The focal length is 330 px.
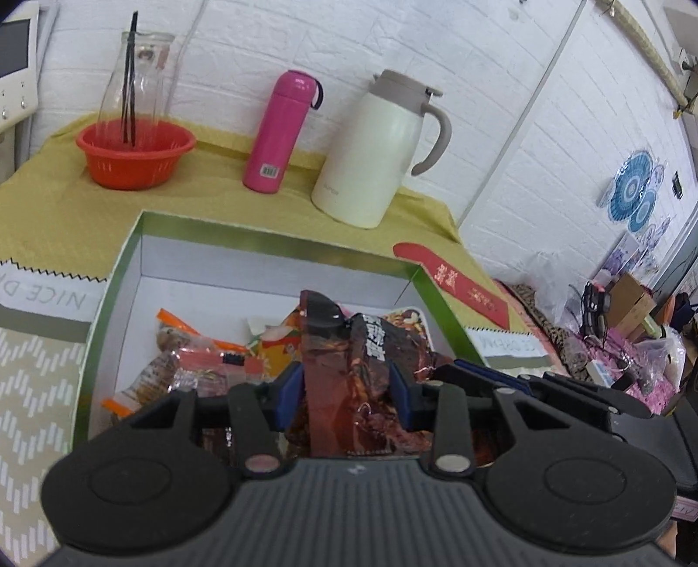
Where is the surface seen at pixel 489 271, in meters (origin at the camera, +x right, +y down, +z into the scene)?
(0.381, -0.054, 0.906)

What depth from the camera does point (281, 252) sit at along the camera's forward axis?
0.921ft

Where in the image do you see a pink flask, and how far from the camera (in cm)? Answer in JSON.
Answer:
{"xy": [279, 131], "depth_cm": 43.4}

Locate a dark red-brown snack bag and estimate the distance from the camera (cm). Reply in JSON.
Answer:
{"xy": [349, 384], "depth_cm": 14.5}

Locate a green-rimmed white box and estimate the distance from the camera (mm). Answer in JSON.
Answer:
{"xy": [144, 271], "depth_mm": 244}

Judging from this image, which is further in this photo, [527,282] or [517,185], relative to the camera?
[527,282]

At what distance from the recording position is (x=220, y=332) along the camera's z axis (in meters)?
0.249

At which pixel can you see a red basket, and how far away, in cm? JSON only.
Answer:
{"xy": [135, 156], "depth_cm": 29.0}

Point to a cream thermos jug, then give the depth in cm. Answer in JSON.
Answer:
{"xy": [375, 148], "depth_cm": 46.0}

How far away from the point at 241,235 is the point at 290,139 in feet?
0.884

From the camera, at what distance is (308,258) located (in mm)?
293

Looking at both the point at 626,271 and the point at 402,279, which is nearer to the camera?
the point at 402,279

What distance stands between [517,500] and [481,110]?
699 millimetres

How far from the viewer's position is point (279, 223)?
1.437ft

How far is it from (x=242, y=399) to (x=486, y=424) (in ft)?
0.242

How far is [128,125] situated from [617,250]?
1604 millimetres

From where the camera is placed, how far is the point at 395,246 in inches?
21.08

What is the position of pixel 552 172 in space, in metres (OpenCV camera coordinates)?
(0.512, -0.313, 0.716)

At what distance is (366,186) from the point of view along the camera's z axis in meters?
0.492

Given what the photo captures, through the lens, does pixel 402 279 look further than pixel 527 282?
No

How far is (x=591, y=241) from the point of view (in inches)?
38.27

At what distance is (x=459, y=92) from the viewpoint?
53.0cm
